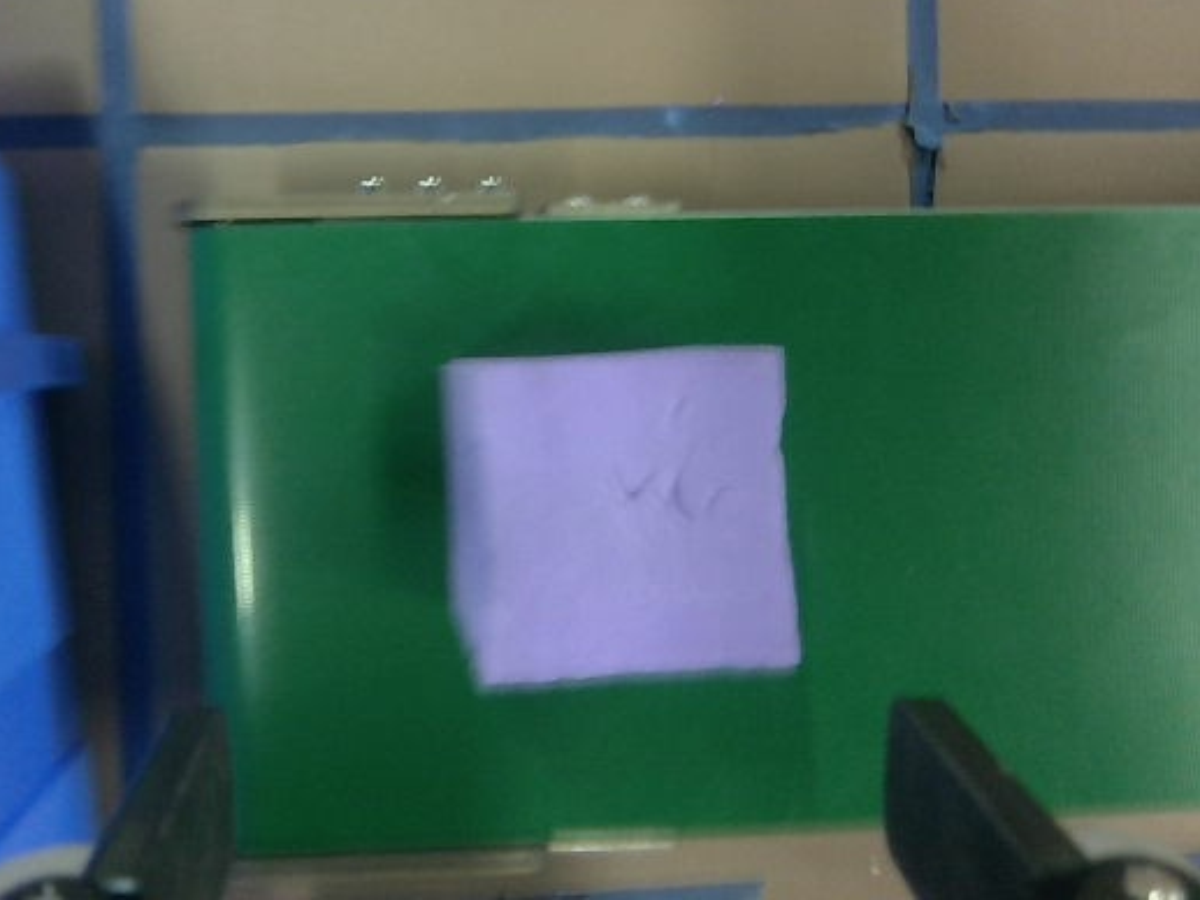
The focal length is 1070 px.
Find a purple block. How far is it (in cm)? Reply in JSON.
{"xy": [616, 481], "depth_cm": 23.2}
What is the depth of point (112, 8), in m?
0.313
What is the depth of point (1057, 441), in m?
0.256
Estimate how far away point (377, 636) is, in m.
0.248
